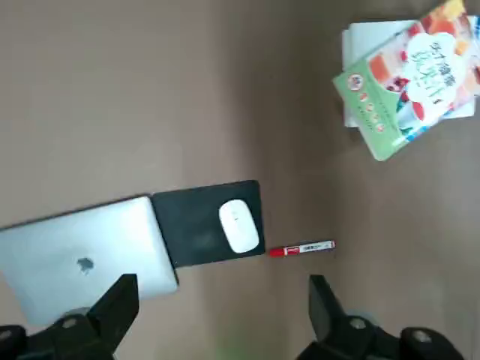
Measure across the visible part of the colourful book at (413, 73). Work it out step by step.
Physical span ≈ 17.4 cm
Edges: (389, 38), (443, 115)
Span in the image = √((443 - 389)² + (115 - 38)²) = 94 px
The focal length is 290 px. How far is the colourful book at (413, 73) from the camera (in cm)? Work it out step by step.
Depth = focal length × physical span / span in the image = 290 × 17.4 / 94 = 53.7 cm
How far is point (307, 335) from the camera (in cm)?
68.1
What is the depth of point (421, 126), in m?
0.53
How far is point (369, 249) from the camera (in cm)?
64.2
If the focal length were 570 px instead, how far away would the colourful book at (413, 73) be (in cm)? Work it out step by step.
Depth = focal length × physical span / span in the image = 570 × 17.4 / 94 = 105.5 cm
